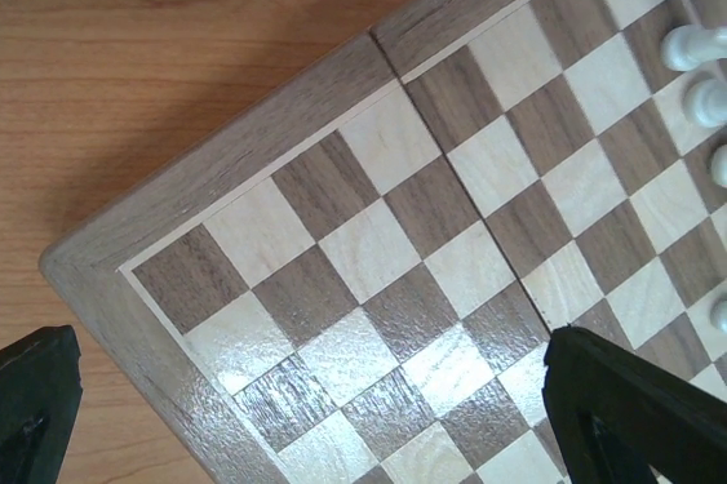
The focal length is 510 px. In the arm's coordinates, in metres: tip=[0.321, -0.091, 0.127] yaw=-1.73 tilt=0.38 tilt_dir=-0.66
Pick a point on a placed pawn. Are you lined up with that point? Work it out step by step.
Placed pawn: at (705, 100)
Going straight down, the gripper lands at: (266, 247)
Error right in the image ~ 0.176 m
Error up in the image ~ 0.054 m
Image right, in the arm's axes = (cos(yaw), sin(yaw)) = (cos(-1.73), sin(-1.73)) = (-0.159, -0.987)
Image up, in the arm's axes = (-sin(yaw), cos(yaw)) = (0.987, -0.159)
Move = error right * image right + error up * image up = 0.176 * (-0.159, -0.987) + 0.054 * (0.987, -0.159) = (0.025, -0.182) m
Target = tip + move = (0.321, -0.091) + (0.025, -0.182) = (0.346, -0.273) m
Length of the move = sqrt(0.025**2 + (-0.182)**2) = 0.184 m
Lined up (within 0.02 m)? 0.184 >= 0.02, so no
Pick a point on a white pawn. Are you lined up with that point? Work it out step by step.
White pawn: at (691, 45)
Going straight down, the gripper lands at: (266, 247)
Error right in the image ~ 0.163 m
Error up in the image ~ 0.074 m
Image right, in the arm's axes = (cos(yaw), sin(yaw)) = (cos(-1.73), sin(-1.73)) = (-0.159, -0.987)
Image up, in the arm's axes = (-sin(yaw), cos(yaw)) = (0.987, -0.159)
Move = error right * image right + error up * image up = 0.163 * (-0.159, -0.987) + 0.074 * (0.987, -0.159) = (0.047, -0.173) m
Target = tip + move = (0.321, -0.091) + (0.047, -0.173) = (0.368, -0.264) m
Length of the move = sqrt(0.047**2 + (-0.173)**2) = 0.179 m
Lined up (within 0.02 m)? 0.179 >= 0.02, so no
